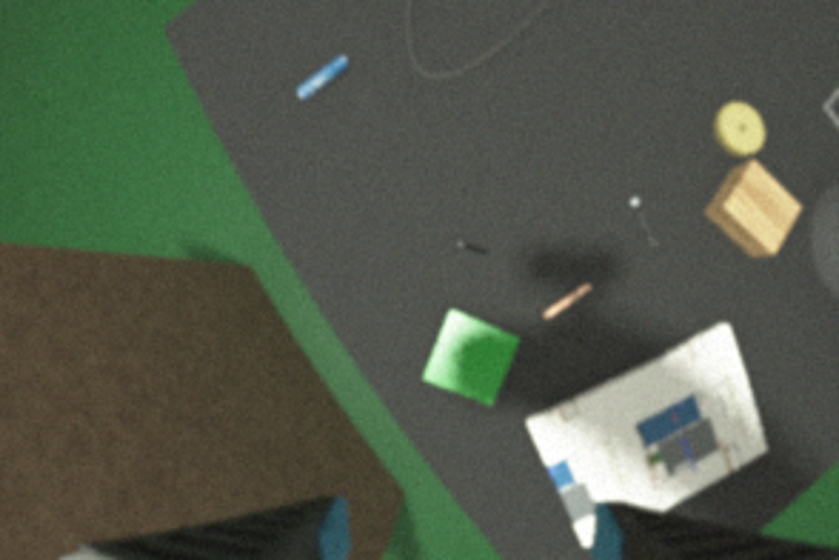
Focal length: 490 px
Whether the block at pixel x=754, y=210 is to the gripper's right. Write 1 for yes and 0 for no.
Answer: 1
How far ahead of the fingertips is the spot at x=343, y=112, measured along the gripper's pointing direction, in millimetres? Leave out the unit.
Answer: 266
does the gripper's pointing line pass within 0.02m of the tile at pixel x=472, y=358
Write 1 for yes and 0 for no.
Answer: 1
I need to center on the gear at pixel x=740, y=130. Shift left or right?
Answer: right
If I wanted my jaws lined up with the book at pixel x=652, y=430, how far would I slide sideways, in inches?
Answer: right by 5.4
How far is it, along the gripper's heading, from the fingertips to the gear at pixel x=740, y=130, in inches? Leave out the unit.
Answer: 10.3
